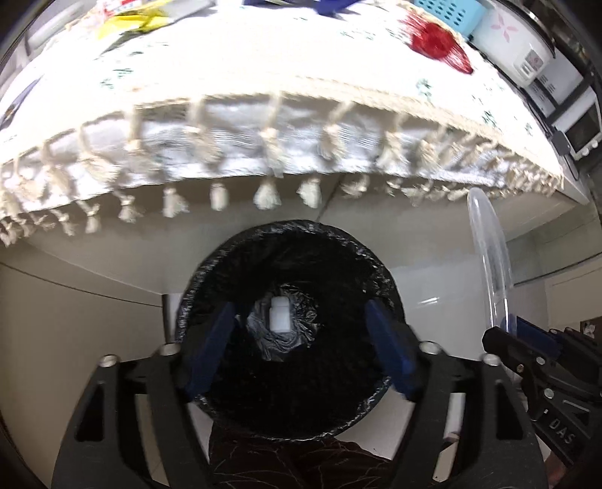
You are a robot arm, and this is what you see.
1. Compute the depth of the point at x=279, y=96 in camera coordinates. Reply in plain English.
The point at x=279, y=96 appears at a camera distance of 75 mm.
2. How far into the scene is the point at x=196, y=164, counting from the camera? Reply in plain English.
In this image, the depth of the point at x=196, y=164 is roughly 103 mm.
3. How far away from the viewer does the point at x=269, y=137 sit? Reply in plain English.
The z-distance from the camera to the point at x=269, y=137 is 88 mm.
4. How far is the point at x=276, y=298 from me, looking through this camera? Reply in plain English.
Relative to the camera, the point at x=276, y=298 sits at a depth of 486 mm.
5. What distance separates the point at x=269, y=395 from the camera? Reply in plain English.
The distance from the camera to the point at x=269, y=395 is 312 mm.
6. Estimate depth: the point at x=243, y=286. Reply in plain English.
The point at x=243, y=286 has a depth from the camera of 359 mm.
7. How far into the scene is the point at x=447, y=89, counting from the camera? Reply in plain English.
Measured from the camera, the point at x=447, y=89 is 89 mm away.
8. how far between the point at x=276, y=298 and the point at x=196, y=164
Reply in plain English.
The estimated distance from the point at x=196, y=164 to the point at x=276, y=298 is 411 mm.
